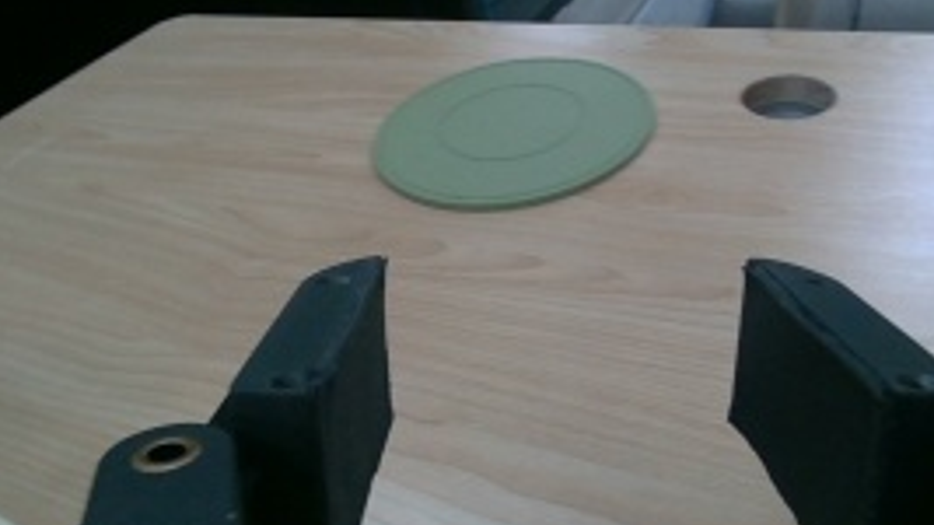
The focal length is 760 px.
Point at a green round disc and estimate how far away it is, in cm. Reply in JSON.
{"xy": [515, 131], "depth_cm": 42.3}
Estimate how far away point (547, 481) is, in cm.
25.5
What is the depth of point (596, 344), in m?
0.297
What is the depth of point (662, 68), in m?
0.462
